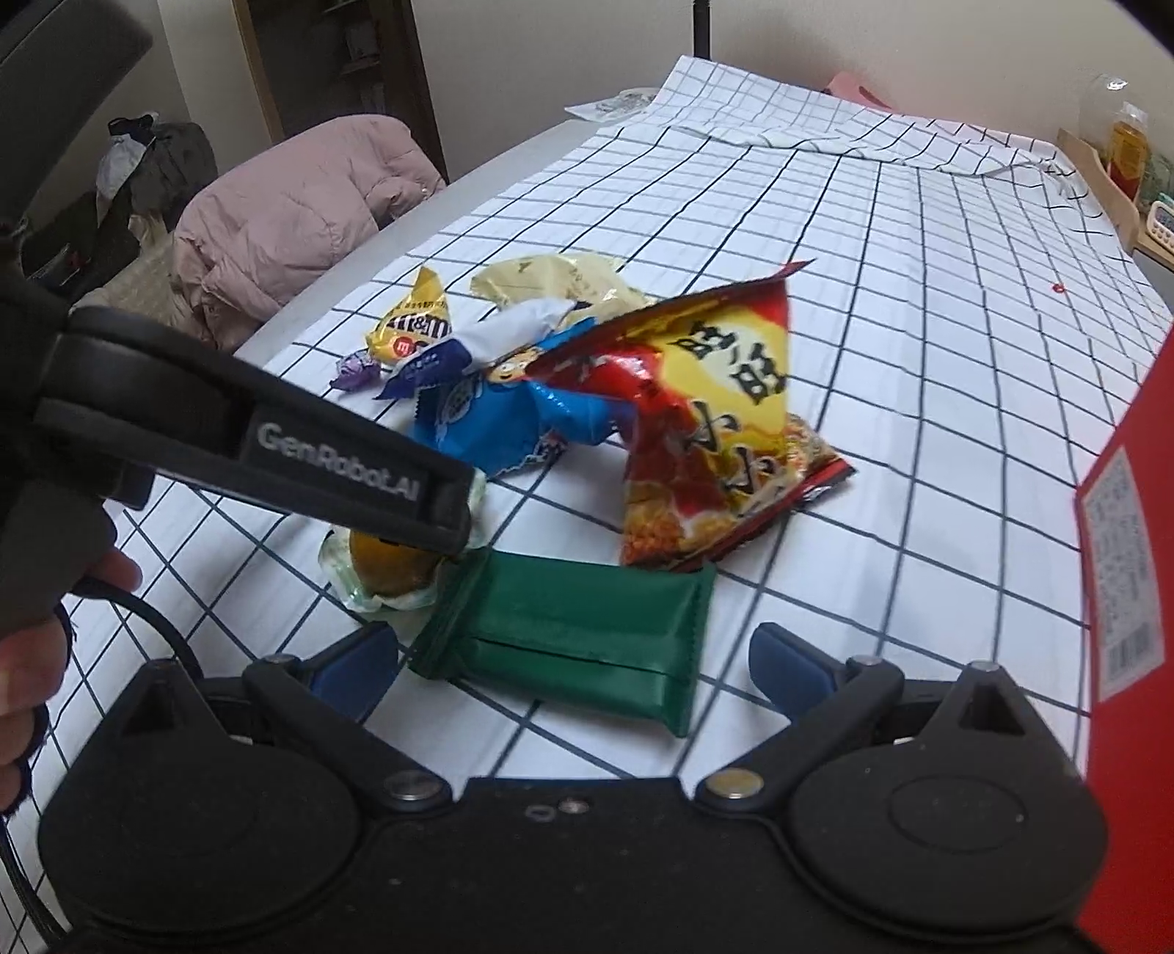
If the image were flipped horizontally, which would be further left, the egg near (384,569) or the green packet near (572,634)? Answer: the green packet
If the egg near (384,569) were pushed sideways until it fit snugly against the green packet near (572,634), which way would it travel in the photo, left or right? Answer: right
